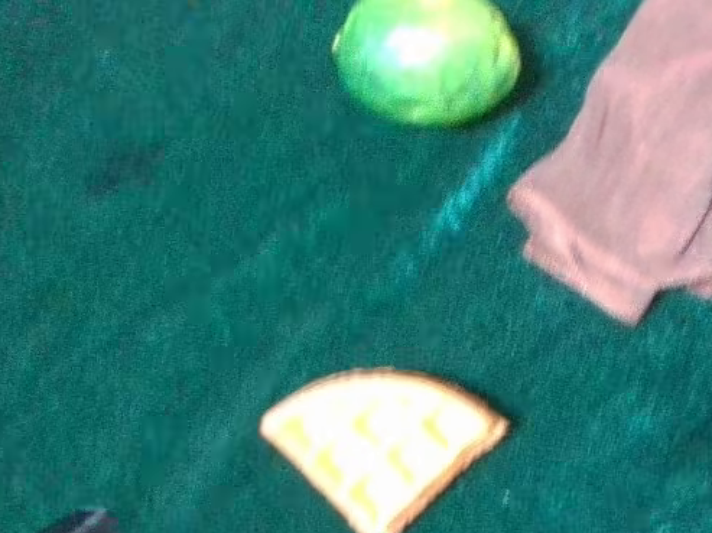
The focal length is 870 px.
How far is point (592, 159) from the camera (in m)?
0.428
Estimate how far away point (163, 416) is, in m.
0.442
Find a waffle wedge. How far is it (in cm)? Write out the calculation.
Position in the image: (384, 448)
Endpoints: (318, 489), (435, 377)
Apparent size = sqrt((435 - 318)**2 + (489 - 377)**2) = 162 px
Real size ~ 7.8 cm
Distance = focal length * real size / apparent size = 870 * 7.8 / 162 = 41.9 cm
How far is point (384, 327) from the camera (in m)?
0.445
